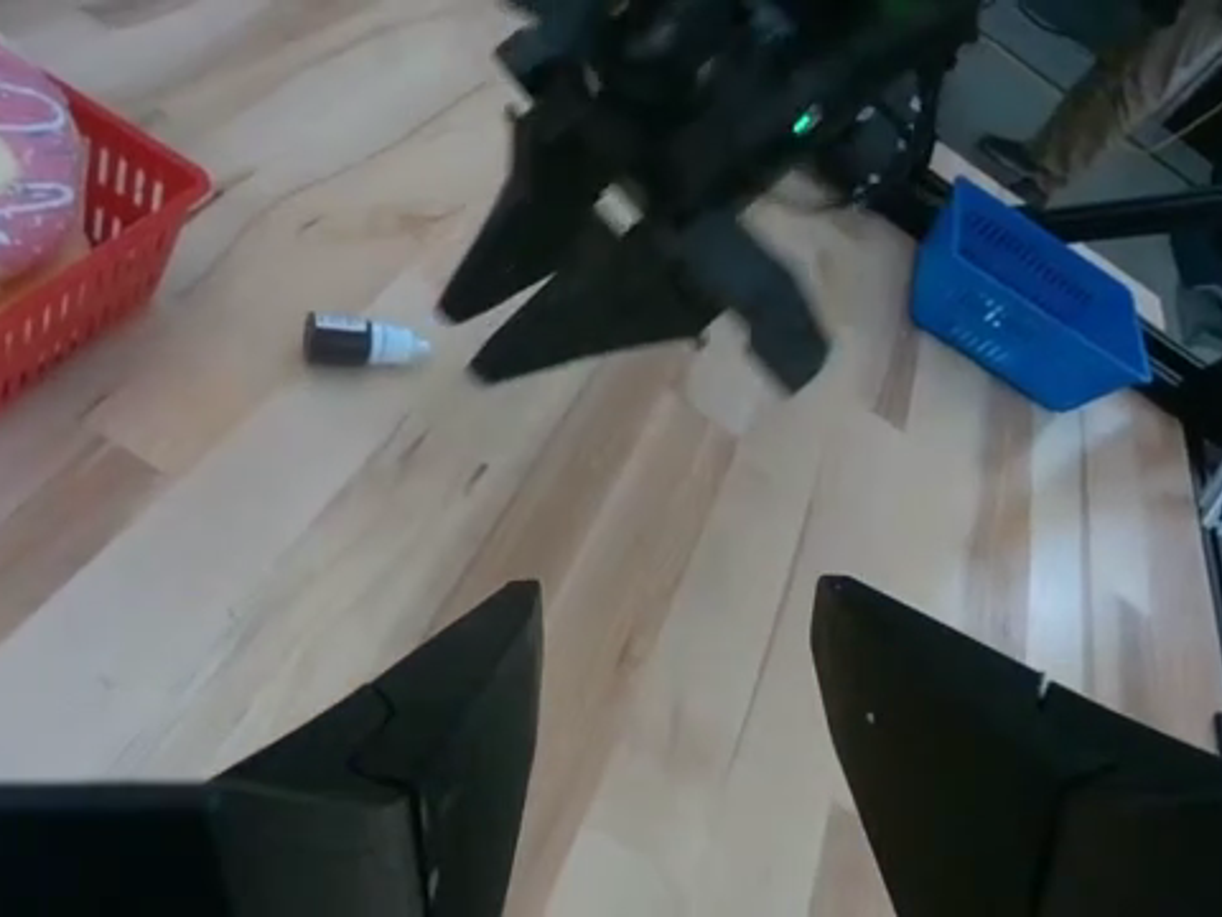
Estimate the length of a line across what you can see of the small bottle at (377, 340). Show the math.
Real span: about 4.8 cm
Edges: (304, 340), (426, 340)
Span in pixels = 426 - 304 = 122 px
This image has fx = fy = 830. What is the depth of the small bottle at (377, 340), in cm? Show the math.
Depth = focal length * real span / span in pixels = 830 * 4.8 / 122 = 32.7 cm
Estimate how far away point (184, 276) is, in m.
0.33
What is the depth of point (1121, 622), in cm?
45.8
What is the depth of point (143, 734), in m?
0.23
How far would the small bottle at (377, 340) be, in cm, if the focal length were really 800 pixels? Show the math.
Depth = focal length * real span / span in pixels = 800 * 4.8 / 122 = 31.5 cm
